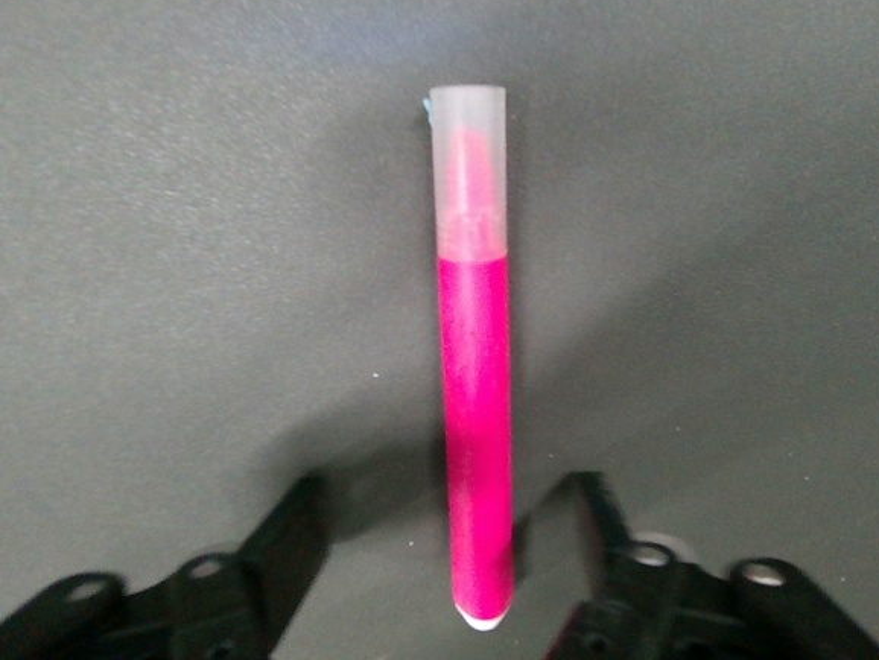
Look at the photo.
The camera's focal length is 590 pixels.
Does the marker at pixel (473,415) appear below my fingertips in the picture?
no
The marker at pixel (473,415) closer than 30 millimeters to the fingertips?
no
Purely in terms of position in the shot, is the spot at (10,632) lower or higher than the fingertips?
lower
